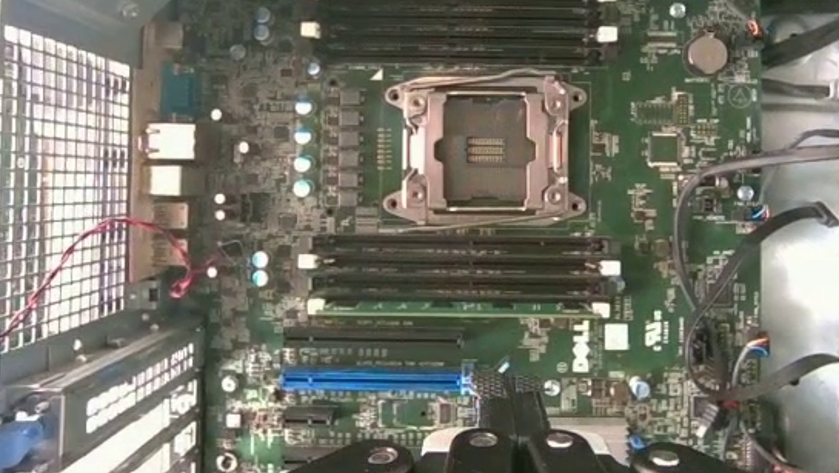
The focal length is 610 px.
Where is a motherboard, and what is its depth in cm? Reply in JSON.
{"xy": [444, 165], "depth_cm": 30.9}
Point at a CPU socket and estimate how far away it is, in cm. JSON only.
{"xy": [485, 147], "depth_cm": 31.1}
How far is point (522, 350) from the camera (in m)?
0.310
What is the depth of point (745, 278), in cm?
31.0
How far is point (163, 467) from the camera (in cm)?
27.2
